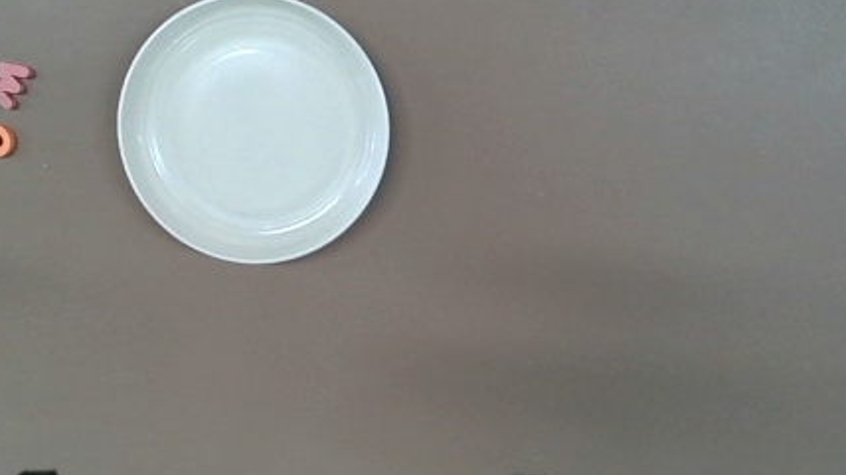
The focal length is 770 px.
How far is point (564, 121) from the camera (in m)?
0.584
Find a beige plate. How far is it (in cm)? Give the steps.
Position in the image: (253, 127)
Endpoints: (117, 128), (390, 128)
Size in pixels = 390 - 117 = 273 px
Actual size ≈ 20.1 cm
Distance = focal length * actual size / size in pixels = 770 * 20.1 / 273 = 56.7 cm
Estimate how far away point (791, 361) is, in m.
0.623
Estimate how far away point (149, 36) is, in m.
0.571
